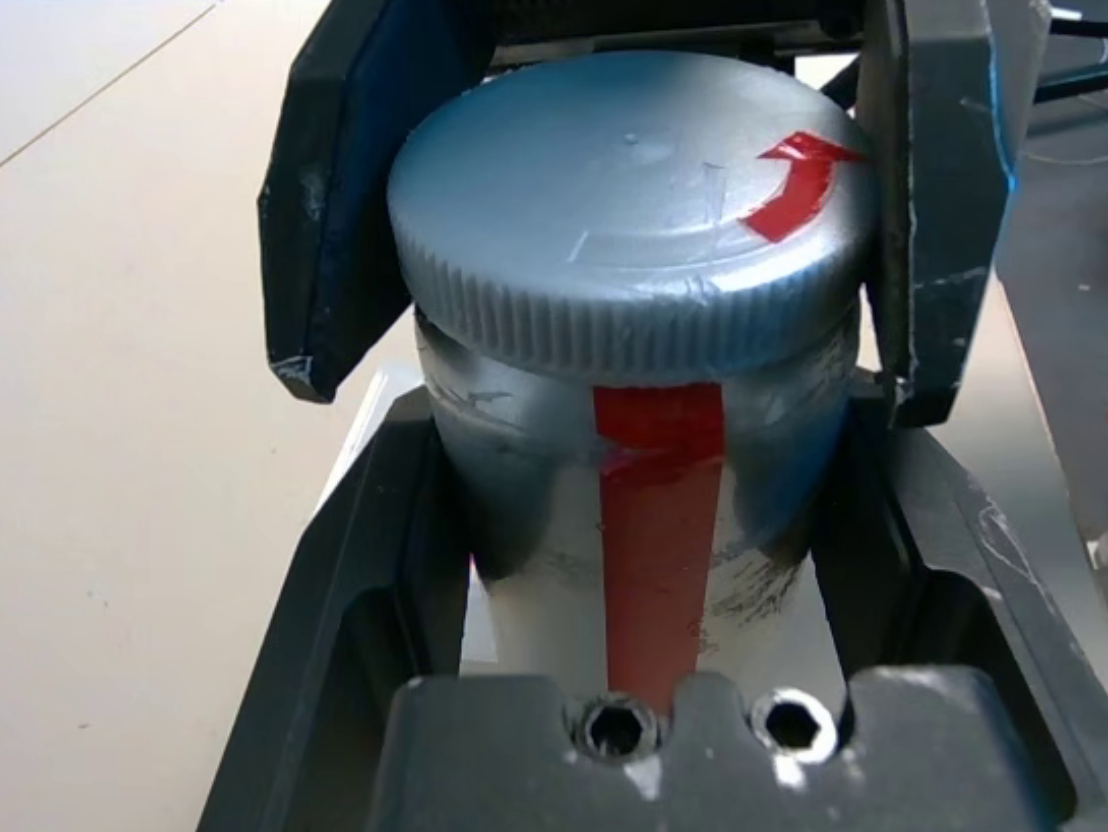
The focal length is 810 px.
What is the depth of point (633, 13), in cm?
13.7
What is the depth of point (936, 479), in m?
0.09
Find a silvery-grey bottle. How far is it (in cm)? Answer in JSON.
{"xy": [635, 232], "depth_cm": 7.6}
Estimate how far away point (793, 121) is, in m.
0.09
